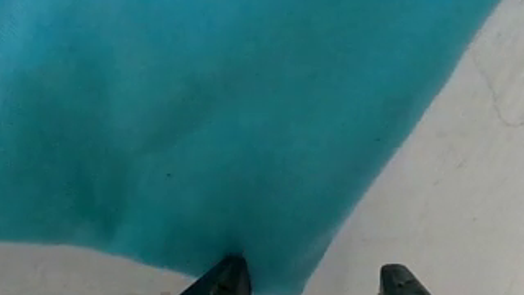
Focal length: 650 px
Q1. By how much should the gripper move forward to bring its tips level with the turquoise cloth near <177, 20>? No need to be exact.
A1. 4 cm or so.

